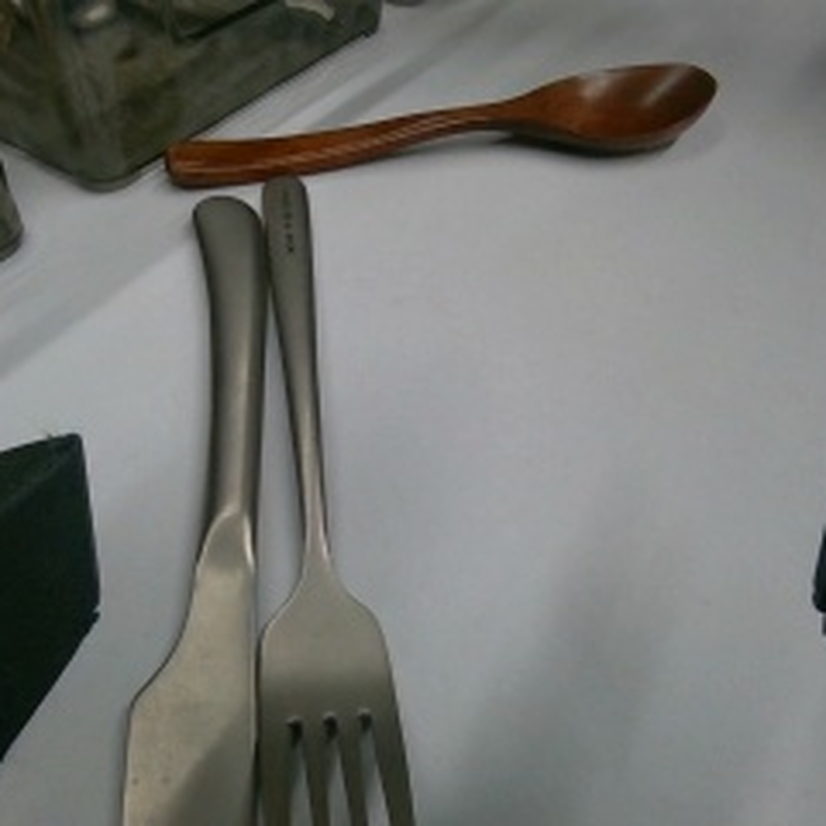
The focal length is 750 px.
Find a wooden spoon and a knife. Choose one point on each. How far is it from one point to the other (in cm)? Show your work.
Wooden spoon: pixel (614, 111), depth ≈ 24.1 cm
Knife: pixel (194, 714), depth ≈ 12.7 cm
Gap across the image ≈ 18.3 cm
Depth gap = 24.1 − 12.7 = 11.4 cm
Distance = √(gap across the image² + depth gap²) = √(18.3² + 11.4²) = 21.6 cm
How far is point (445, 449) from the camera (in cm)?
16.9
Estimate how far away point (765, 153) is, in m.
0.26
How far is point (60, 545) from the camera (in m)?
0.08
